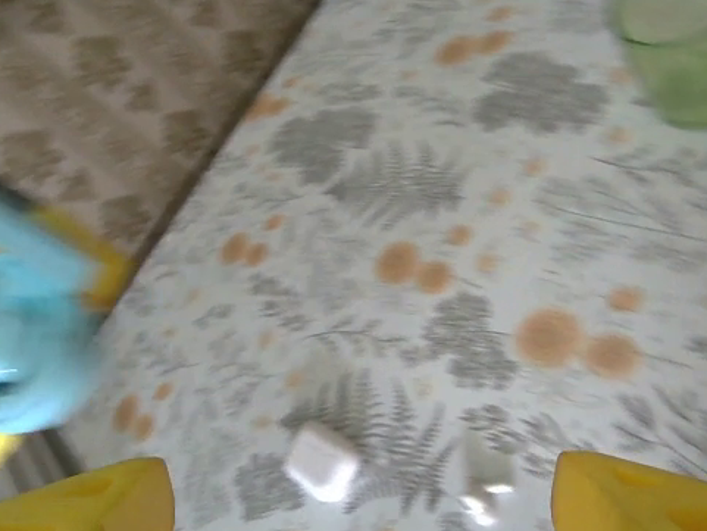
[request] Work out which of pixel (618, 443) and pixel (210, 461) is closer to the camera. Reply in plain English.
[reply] It's pixel (618, 443).
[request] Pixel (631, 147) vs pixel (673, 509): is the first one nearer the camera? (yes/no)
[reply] No.
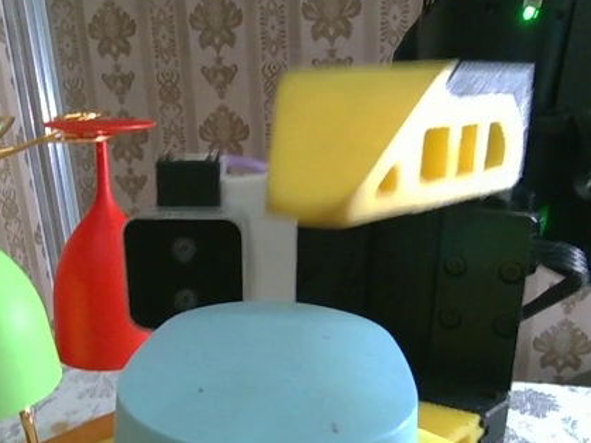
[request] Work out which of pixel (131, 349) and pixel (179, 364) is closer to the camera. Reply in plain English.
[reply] It's pixel (179, 364).
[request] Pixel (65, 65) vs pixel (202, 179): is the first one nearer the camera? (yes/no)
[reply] No.
